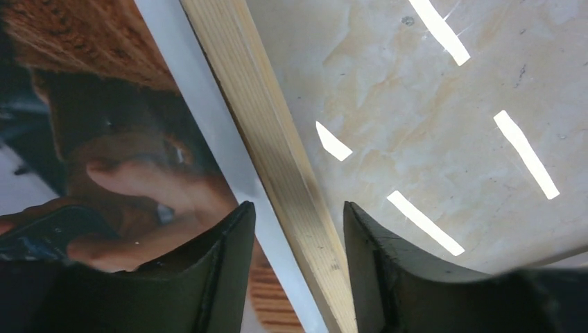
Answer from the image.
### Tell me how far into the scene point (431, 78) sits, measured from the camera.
14.6 cm

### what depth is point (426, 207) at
18.4 cm

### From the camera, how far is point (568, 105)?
16.1 cm

